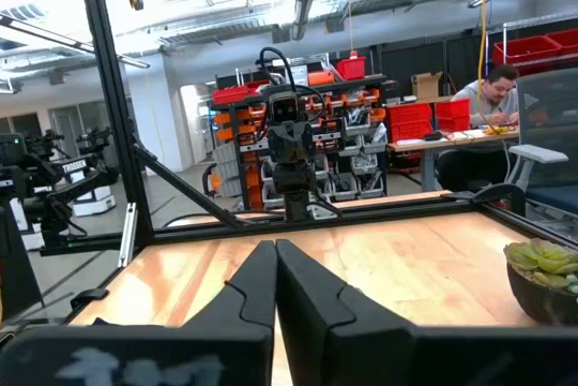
Which way is the potted plant, left or right of the gripper jaws?
Answer:
Going by the photo, right.
How far does the TCP still need to travel forward to reach the level of the potted plant (mm)?
Answer:
198mm more.
